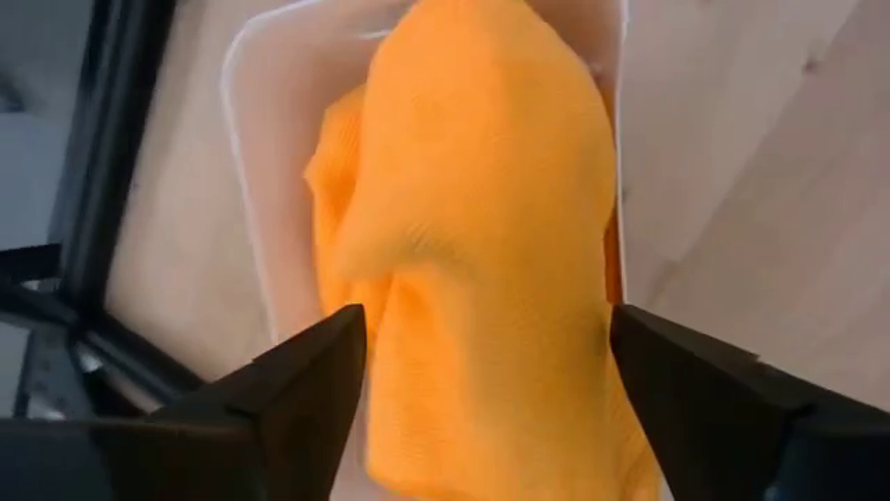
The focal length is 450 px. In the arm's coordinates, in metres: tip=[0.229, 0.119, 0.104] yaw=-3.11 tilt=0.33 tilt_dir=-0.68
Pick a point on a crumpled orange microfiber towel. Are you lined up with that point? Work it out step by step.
Crumpled orange microfiber towel: at (473, 223)
Where the gripper would land: (498, 319)
Error right in the image ≈ -0.007 m
Error up in the image ≈ 0.026 m
Image right, in the arm's axes = (cos(yaw), sin(yaw)) = (cos(-3.11), sin(-3.11)) = (-1.000, -0.032)
Image up, in the arm's axes = (-sin(yaw), cos(yaw)) = (0.032, -1.000)
Move = error right × image right + error up × image up = -0.007 × (-1.000, -0.032) + 0.026 × (0.032, -1.000) = (0.008, -0.026) m
New position = tip + move = (0.229, 0.119) + (0.008, -0.026) = (0.237, 0.093) m
Length of the move = √(0.008² + (-0.026)²) = 0.027 m
Lined up (within 0.02 m)? 0.027 ≥ 0.02, so no
